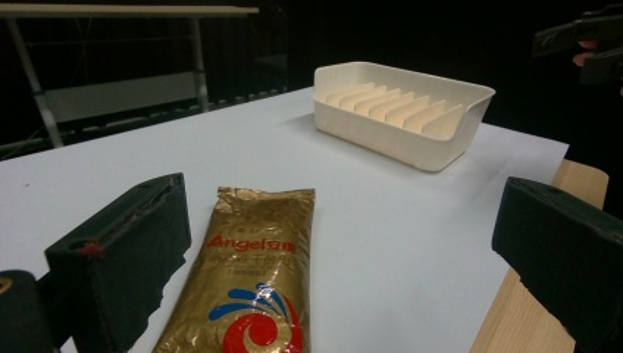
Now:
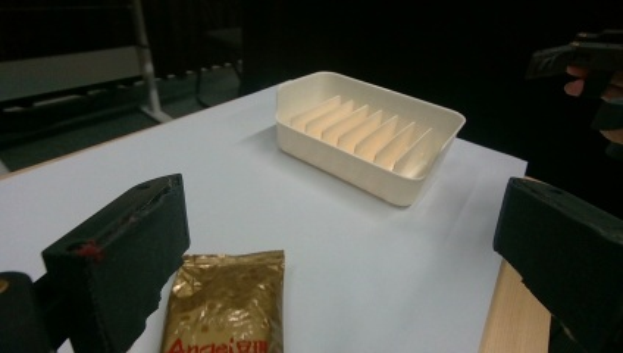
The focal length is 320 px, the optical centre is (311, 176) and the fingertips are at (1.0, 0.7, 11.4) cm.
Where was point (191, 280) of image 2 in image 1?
[232, 204]
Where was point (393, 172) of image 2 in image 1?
[420, 134]
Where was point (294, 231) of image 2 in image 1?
[326, 188]
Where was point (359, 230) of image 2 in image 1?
[388, 187]
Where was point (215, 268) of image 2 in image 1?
[252, 200]
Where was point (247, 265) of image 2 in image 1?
[281, 199]
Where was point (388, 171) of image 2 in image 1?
[416, 134]
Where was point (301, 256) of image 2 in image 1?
[331, 204]
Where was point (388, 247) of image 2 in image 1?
[416, 201]
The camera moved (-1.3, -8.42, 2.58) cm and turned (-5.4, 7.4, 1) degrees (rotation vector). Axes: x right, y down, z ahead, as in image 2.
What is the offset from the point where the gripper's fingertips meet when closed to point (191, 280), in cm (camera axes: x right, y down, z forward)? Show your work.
In image 1: (232, 204)
Lens distortion: small
Without the rotation = (232, 204) rotated by (5.4, -7.4, -1) degrees = (187, 176)
Shift in y = 176 − 280 = -104 px
Pixels from centre = 176 − 176 = 0 px
Depth = (focal length × move down − pixels from centre × move ahead) ÷ shift = (320 × (-8.42) − 0 × 2.58) ÷ (-104) = (-2694.4 − 0) ÷ (-104) = -2694.4 ÷ (-104) = 25.9 cm
Right of the camera = (x − centre x) × depth ÷ focal length = (191 − 311) × 25.9 ÷ 320 = -9.7 cm
Down from the camera = (y − centre y) × depth ÷ focal length = (280 − 176) × 25.9 ÷ 320 = 8.4 cm
Offset = (right, down, depth) − fingertips = (-9.7, 8.4, 25.9) − (1.0, 0.7, 11.4) = (-10.7, 7.7, 14.5) cm
Between the fingers? no
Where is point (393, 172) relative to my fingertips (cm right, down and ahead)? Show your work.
In image 1: (420, 134)
Lens distortion: small
Without the rotation = (420, 134) rotated by (5.4, -7.4, -1) degrees = (376, 103)
Shift in y = 103 − 172 = -69 px
Pixels from centre = 103 − 176 = -73 px
Depth = (focal length × move down − pixels from centre × move ahead) ÷ shift = (320 × (-8.42) − (-73) × 2.58) ÷ (-69) = (-2694.4 − (-188.34)) ÷ (-69) = -2506.06 ÷ (-69) = 36.3 cm
Right of the camera = (x − centre x) × depth ÷ focal length = (393 − 311) × 36.3 ÷ 320 = 9.3 cm
Down from the camera = (y − centre y) × depth ÷ focal length = (172 − 176) × 36.3 ÷ 320 = -0.5 cm
Offset = (right, down, depth) − fingertips = (9.3, -0.5, 36.3) − (1.0, 0.7, 11.4) = (8.3, -1.2, 24.9) cm
Between the fingers? no
